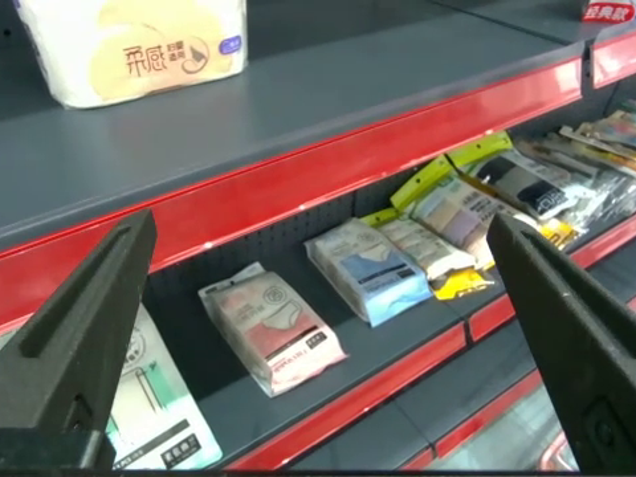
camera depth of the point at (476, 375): 106 cm.
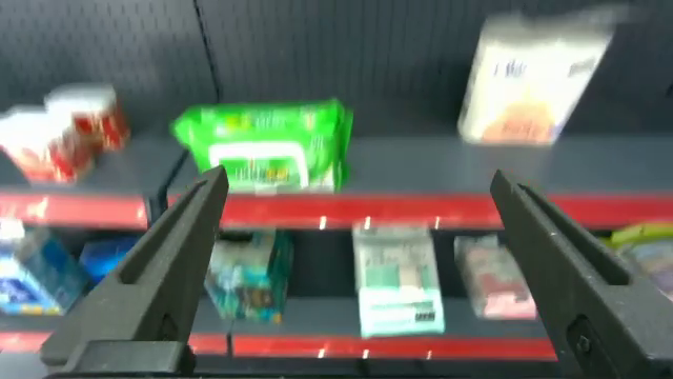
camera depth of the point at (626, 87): 68 cm.
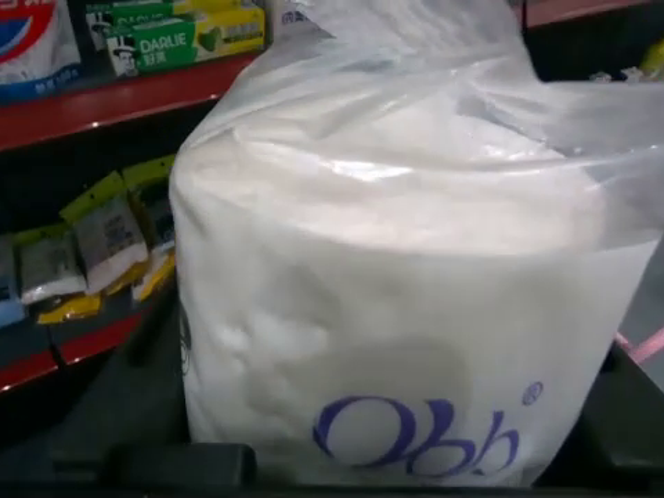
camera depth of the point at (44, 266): 77 cm.
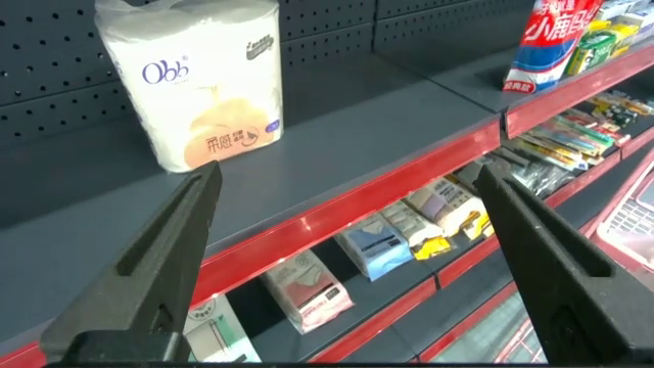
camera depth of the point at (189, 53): 32 cm.
